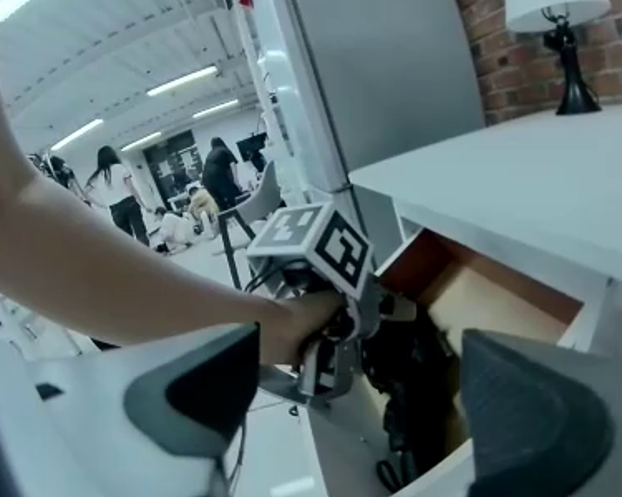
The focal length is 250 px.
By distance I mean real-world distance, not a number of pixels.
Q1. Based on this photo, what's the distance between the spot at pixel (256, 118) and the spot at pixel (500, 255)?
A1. 4191 mm

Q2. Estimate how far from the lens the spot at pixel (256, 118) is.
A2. 3667 mm

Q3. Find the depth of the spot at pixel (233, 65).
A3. 3297 mm

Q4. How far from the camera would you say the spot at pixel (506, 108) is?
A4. 535 mm

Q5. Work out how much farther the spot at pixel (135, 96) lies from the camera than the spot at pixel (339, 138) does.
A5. 2828 mm

